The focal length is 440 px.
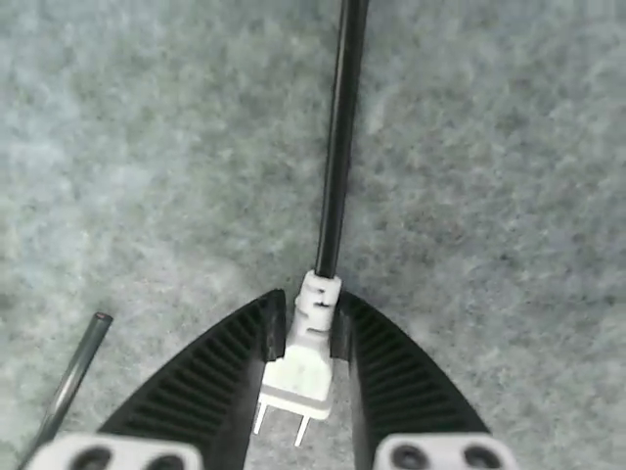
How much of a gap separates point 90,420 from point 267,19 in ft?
0.456

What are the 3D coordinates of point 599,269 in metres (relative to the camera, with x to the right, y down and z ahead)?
(0.075, 0.010, 0.116)

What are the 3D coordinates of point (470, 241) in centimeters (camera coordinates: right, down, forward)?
(4.2, 0.3, 11.6)

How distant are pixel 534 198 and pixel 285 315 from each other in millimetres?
71

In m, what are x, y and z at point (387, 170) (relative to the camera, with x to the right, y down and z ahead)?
(0.020, -0.015, 0.112)

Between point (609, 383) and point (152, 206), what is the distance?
0.139 metres

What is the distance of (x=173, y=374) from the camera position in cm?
9.3

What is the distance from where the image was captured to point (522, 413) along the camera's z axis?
0.438ft

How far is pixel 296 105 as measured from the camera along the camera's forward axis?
0.358ft

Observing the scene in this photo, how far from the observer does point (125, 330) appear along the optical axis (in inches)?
5.40

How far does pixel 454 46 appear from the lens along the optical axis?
3.98 inches

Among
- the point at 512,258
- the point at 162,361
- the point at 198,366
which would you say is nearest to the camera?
the point at 198,366

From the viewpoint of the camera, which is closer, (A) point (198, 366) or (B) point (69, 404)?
(A) point (198, 366)

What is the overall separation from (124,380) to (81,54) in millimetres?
98

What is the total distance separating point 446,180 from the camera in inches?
4.39

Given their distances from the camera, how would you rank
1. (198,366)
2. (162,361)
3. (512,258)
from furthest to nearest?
(162,361) > (512,258) > (198,366)

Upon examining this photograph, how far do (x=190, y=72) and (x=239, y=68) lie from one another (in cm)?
1.2

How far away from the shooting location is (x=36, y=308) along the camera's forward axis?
0.138 meters

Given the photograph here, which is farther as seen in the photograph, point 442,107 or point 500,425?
point 500,425

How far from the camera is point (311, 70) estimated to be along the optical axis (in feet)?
0.348

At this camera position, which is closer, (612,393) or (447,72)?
(447,72)

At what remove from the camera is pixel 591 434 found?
0.133 meters
